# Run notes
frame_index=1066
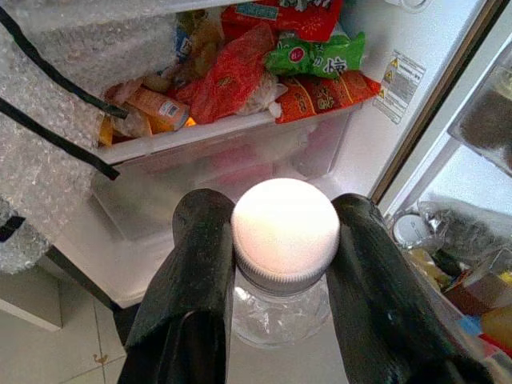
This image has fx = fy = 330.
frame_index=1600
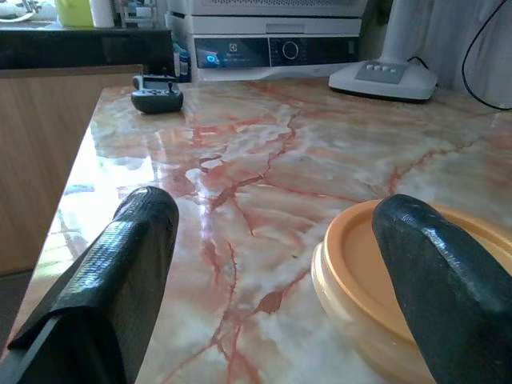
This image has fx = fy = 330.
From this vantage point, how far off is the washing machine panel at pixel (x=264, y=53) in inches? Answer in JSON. {"estimate_in": 36.8}
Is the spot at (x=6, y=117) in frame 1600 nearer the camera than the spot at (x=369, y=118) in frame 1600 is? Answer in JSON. {"estimate": false}
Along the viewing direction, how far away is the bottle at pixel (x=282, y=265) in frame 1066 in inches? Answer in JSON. {"estimate_in": 3.0}
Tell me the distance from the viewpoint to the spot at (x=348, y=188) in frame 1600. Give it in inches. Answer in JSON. {"estimate_in": 14.1}
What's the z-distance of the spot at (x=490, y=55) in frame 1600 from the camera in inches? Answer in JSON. {"estimate_in": 30.7}
